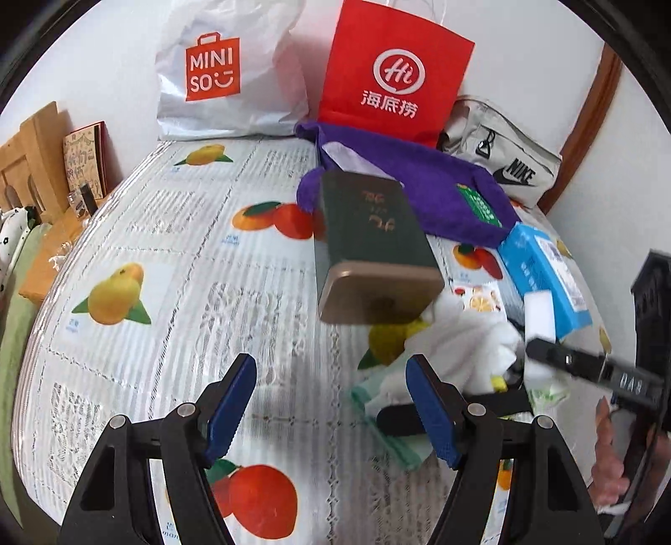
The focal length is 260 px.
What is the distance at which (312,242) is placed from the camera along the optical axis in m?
0.236

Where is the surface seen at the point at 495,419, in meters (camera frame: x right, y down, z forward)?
(0.053, 0.041, 0.063)

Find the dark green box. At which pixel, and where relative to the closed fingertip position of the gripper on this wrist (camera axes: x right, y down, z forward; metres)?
[369, 234], offset (0.025, -0.072, 0.036)

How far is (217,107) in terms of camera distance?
268 millimetres

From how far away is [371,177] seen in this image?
0.697ft

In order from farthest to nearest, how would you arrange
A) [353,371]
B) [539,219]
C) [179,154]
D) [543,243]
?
[539,219], [179,154], [543,243], [353,371]

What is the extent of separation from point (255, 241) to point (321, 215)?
0.225 ft

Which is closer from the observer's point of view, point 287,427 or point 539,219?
point 287,427

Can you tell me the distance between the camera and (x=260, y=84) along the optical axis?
0.831 feet

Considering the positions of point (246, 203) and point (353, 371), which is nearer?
point (353, 371)

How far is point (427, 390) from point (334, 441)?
0.088 metres

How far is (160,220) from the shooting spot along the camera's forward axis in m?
0.216

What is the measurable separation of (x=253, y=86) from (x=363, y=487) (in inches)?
17.14

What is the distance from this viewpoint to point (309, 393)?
0.159 m

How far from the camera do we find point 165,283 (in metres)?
0.179

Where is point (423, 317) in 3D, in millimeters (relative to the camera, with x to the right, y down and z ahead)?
(78, 22, 208)

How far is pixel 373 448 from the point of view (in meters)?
0.146

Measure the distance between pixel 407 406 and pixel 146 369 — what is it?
17.4cm
